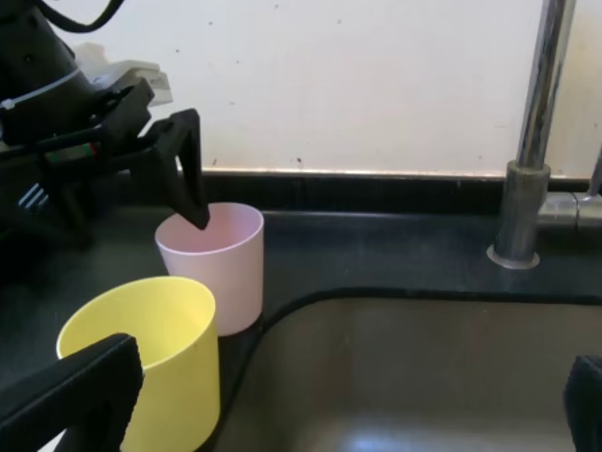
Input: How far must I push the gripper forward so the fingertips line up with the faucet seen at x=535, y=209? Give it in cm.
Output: About 31.2 centimeters along the axis.
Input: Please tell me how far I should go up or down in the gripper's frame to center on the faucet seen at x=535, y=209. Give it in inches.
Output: In the end effector's frame, the vertical correction needed to align with the faucet seen at x=535, y=209 is 4.8 inches down.
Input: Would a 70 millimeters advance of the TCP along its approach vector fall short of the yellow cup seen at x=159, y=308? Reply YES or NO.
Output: YES
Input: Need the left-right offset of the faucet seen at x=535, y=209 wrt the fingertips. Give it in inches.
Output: That's 6.7 inches to the right.
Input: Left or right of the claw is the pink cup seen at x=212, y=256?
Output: Left, I think.
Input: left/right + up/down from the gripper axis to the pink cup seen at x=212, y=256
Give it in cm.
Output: The gripper should go 10.1 centimeters to the left and 9.5 centimeters down.
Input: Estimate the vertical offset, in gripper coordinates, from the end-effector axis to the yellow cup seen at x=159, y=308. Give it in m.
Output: Shift 0.108 meters down.
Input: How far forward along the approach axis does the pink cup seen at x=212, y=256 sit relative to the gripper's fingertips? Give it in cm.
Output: Looks like 18.5 centimeters.
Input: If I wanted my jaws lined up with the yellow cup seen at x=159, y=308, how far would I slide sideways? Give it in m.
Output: That's 0.126 meters to the left.
